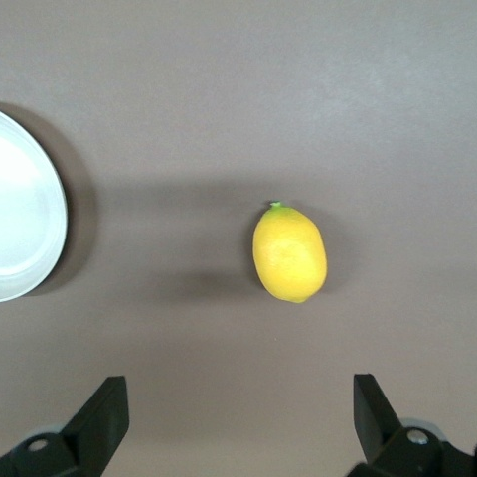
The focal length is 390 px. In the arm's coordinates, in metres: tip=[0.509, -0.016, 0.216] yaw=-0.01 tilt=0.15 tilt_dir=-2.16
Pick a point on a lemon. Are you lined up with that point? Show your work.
Lemon: pixel (289, 253)
Spot straight below the gripper: (268, 263)
Error right in the image ~ 0.018 m
Error up in the image ~ 0.010 m
Image right, in the arm's axes = (cos(yaw), sin(yaw)) = (cos(-0.01), sin(-0.01)) = (1.000, -0.010)
Image up, in the arm's axes = (-sin(yaw), cos(yaw)) = (0.010, 1.000)
Move = error right * image right + error up * image up = 0.018 * (1.000, -0.010) + 0.010 * (0.010, 1.000) = (0.018, 0.010) m
Target = tip + move = (0.509, -0.016) + (0.018, 0.010) = (0.527, -0.006) m
Distance to move = sqrt(0.018**2 + 0.010**2) = 0.021 m
Lined up (within 0.02 m)? 0.021 >= 0.02, so no
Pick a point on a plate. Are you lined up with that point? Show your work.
Plate: pixel (7, 211)
Spot straight below the gripper: (268, 263)
Error right in the image ~ -0.262 m
Error up in the image ~ 0.036 m
Image right, in the arm's axes = (cos(yaw), sin(yaw)) = (cos(-0.01), sin(-0.01)) = (1.000, -0.010)
Image up, in the arm's axes = (-sin(yaw), cos(yaw)) = (0.010, 1.000)
Move = error right * image right + error up * image up = -0.262 * (1.000, -0.010) + 0.036 * (0.010, 1.000) = (-0.262, 0.039) m
Target = tip + move = (0.509, -0.016) + (-0.262, 0.039) = (0.247, 0.023) m
Distance to move = sqrt((-0.262)**2 + 0.039**2) = 0.265 m
Lined up (within 0.02 m)? 0.265 >= 0.02, so no
